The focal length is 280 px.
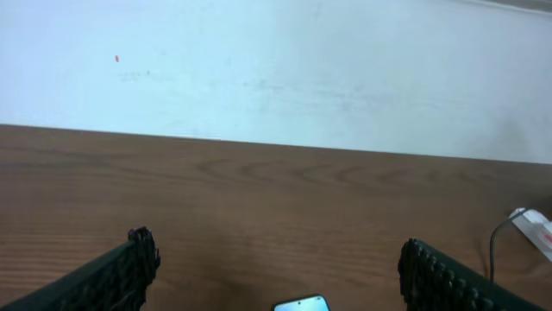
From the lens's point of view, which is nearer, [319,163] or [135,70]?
[135,70]

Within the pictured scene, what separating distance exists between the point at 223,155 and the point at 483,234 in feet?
1.79

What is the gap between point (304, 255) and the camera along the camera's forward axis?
440mm

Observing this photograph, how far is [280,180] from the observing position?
57.2 cm

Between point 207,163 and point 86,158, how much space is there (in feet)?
0.75

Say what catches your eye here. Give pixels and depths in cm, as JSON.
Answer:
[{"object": "wall", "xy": [276, 70], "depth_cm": 56.8}]

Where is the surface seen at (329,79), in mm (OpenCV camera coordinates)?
(107, -159, 591)

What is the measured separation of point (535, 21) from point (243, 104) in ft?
2.01

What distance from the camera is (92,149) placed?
1.829 ft

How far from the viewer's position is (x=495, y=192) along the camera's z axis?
661 mm

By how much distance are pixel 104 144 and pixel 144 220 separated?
0.23 metres

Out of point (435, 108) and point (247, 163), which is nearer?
point (247, 163)

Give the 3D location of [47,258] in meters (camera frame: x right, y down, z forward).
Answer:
(-0.310, 0.138, 0.372)

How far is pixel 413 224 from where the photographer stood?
533 mm

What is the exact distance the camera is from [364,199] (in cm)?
56.6

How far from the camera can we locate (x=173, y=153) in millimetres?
590

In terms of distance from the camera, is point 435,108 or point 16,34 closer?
point 16,34

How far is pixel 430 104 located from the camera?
652 mm
